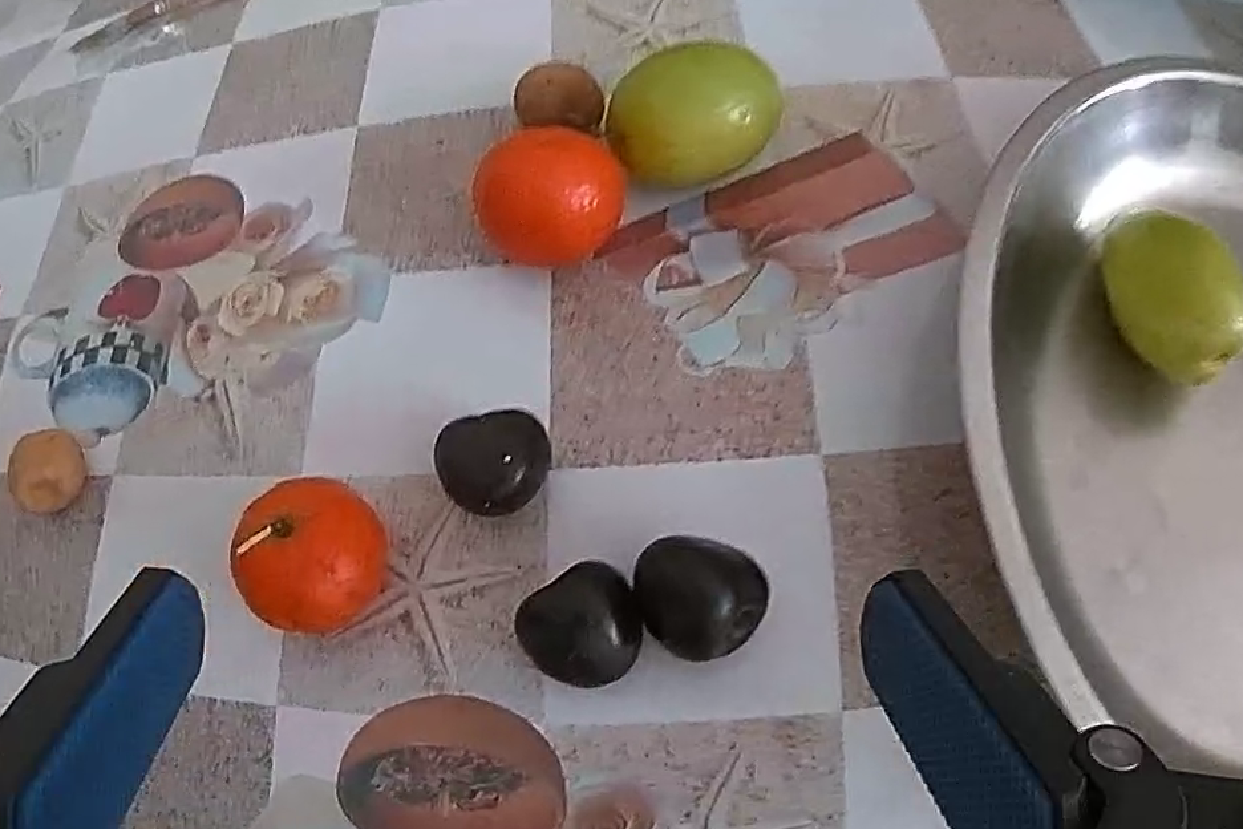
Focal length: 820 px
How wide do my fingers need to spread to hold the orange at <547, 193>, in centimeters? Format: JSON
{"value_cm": 3.9}
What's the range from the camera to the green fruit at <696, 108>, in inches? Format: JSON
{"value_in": 7.9}
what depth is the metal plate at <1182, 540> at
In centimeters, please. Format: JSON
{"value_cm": 15.0}
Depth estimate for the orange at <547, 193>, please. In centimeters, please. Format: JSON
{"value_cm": 19.9}
